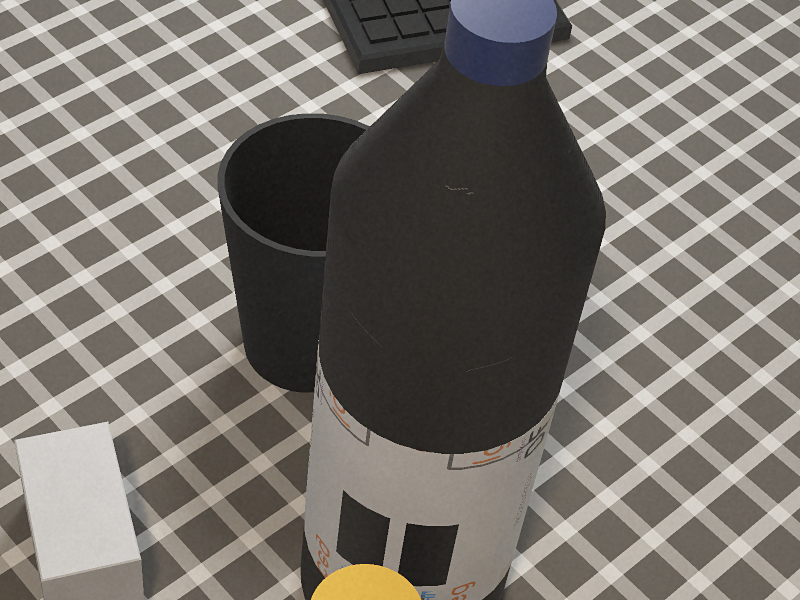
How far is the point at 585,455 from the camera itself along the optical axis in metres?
0.721

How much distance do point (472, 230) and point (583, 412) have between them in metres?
0.296

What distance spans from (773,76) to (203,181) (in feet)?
1.118

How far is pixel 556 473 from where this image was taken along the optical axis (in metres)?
0.713

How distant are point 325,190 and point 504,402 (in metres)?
0.235

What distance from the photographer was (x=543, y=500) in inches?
27.68

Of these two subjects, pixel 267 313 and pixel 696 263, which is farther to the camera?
pixel 696 263

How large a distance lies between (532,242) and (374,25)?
0.440 metres

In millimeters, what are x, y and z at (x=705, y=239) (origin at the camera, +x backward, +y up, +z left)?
(-817, 32, -160)

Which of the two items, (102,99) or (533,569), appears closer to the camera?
(533,569)

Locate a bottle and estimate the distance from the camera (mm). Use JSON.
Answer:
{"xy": [449, 312], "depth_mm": 470}

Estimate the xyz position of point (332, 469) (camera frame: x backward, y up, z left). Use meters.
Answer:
(-0.567, -0.062, 0.025)

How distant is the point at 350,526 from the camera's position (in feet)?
1.901

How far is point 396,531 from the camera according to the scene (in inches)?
22.31

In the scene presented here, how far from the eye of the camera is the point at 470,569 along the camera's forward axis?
593mm

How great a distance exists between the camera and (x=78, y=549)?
61.1cm

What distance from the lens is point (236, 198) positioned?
68.8 cm

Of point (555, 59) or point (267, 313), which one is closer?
point (267, 313)
